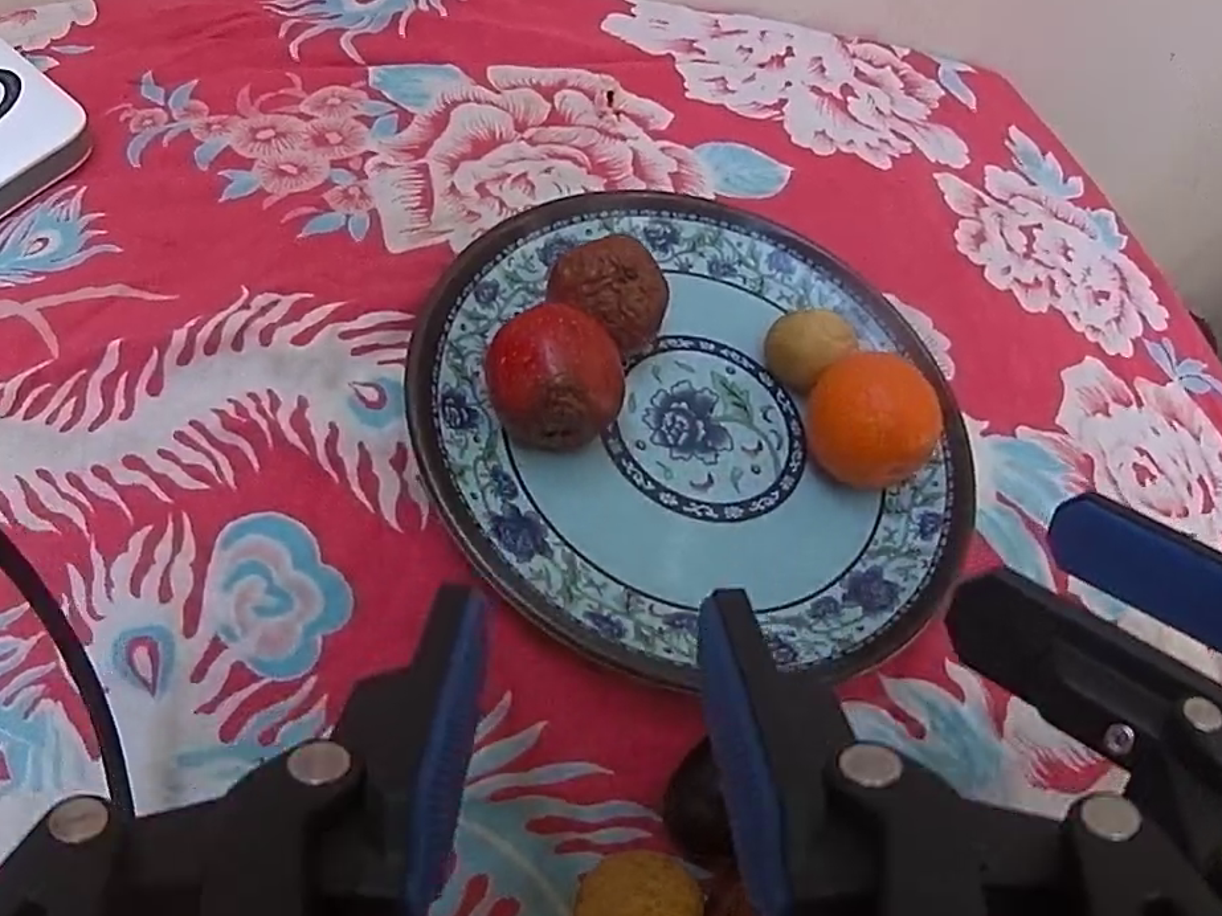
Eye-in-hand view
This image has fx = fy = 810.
Of the small yellow fruit at (x=637, y=904) and the orange at (x=873, y=408), the narrower object in reality is the small yellow fruit.
Left/right direction to push the red fruit at (x=556, y=384) to the orange at (x=873, y=408): right.
Measured along the camera's axes, the move that sends the orange at (x=873, y=408) to where the small yellow fruit at (x=637, y=904) is comes to 5.9 cm left, 8.4 cm down and 6.3 cm back.
the depth move for the blue patterned plate at (x=703, y=491) to reach the small yellow fruit at (x=637, y=904), relative to the camera, is closer
Toward the small yellow fruit at (x=637, y=904), the blue patterned plate at (x=703, y=491) must move in the image in this vertical direction: down.
From the blue patterned plate at (x=703, y=491), the spot where the red fruit at (x=556, y=384) is lies, in the camera's frame, 3.4 cm left, 2.5 cm up and 2.4 cm back.
